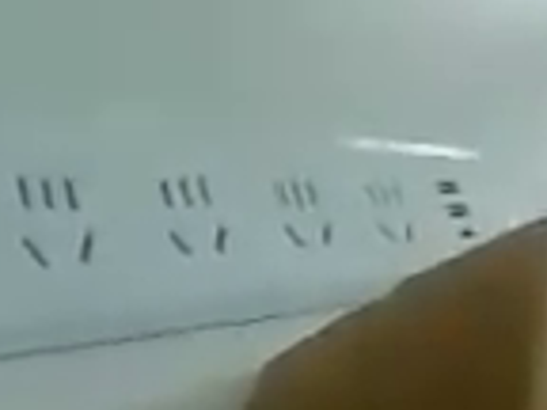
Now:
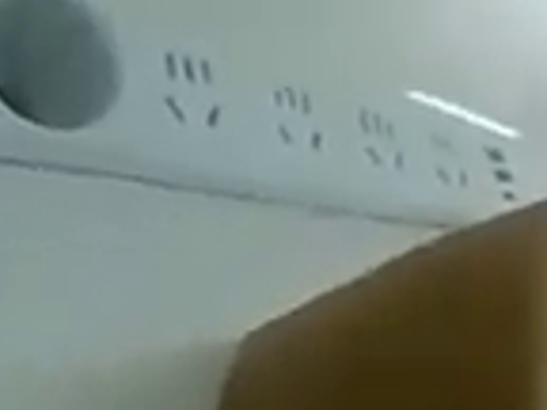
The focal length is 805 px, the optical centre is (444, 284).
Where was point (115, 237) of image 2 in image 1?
out of view
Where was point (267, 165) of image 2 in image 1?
[170, 275]
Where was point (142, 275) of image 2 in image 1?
out of view
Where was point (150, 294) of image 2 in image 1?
out of view
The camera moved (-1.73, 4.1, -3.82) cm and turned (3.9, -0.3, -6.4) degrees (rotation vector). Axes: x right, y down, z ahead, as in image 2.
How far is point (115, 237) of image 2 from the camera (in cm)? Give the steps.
In image 1: out of view, so can't triangulate
Depth by eye ≈ 19.0 cm
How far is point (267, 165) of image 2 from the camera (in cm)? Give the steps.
In image 1: (170, 275)
Lens distortion: too large to triangulate
Depth by eye ≈ 24.6 cm
